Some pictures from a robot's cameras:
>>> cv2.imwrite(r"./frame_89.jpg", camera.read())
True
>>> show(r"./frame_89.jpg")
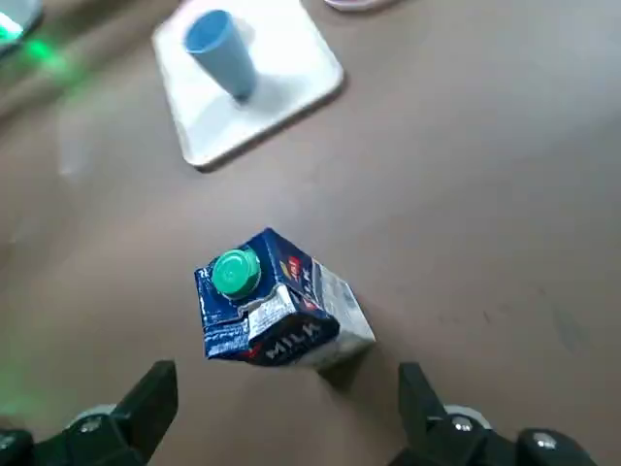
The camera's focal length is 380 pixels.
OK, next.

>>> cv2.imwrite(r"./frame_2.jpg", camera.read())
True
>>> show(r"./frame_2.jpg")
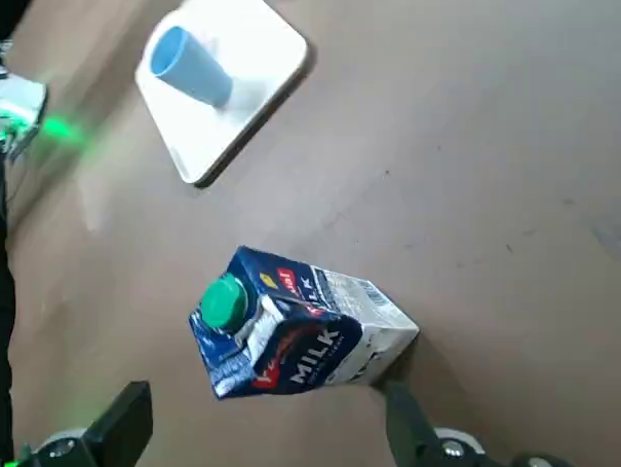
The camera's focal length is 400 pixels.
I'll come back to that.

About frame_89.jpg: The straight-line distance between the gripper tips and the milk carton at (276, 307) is seventy-five millimetres.
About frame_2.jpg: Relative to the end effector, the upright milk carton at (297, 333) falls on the right.
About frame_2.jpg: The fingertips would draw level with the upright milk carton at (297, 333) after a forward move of seventy-five millimetres.
